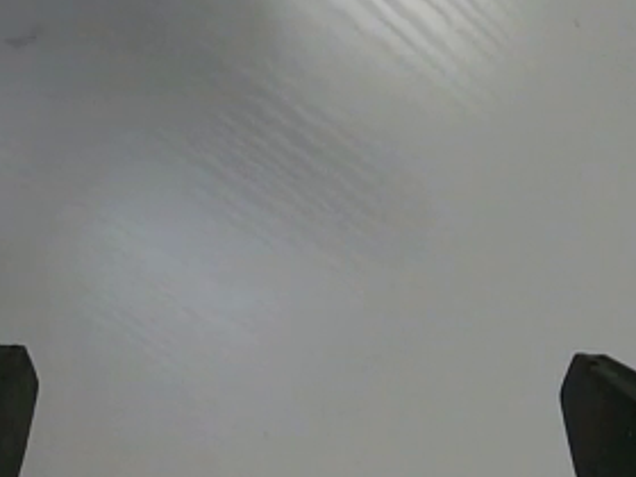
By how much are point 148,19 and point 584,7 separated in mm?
131

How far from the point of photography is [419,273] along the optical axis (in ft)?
1.003

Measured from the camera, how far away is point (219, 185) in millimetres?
277

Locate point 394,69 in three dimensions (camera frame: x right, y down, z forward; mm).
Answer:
(23, -51, 270)

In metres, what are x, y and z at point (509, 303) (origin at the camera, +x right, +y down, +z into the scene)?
(0.068, 0.023, 0.319)

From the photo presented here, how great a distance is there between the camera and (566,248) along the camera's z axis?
1.027ft

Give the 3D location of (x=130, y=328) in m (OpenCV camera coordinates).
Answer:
(-0.062, 0.030, 0.294)

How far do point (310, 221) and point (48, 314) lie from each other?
89 mm

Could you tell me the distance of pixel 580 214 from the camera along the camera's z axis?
0.307 metres

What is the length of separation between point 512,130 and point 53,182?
14.4 cm

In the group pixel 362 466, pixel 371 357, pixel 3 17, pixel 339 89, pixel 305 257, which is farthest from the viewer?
pixel 362 466

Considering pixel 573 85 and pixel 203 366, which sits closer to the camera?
pixel 573 85

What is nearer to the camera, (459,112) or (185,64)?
(185,64)

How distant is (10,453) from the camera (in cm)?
13.7

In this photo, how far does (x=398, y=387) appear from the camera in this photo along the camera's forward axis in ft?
1.073

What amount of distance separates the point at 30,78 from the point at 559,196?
17.3 cm

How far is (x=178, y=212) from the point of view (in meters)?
0.279

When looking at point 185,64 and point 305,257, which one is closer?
point 185,64

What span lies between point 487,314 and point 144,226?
126mm

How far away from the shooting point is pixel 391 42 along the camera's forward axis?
266 mm

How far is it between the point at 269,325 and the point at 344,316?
26mm

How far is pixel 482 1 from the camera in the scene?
10.48 inches

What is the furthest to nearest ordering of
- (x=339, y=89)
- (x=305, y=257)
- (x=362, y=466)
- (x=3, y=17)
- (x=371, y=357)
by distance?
(x=362, y=466)
(x=371, y=357)
(x=305, y=257)
(x=339, y=89)
(x=3, y=17)
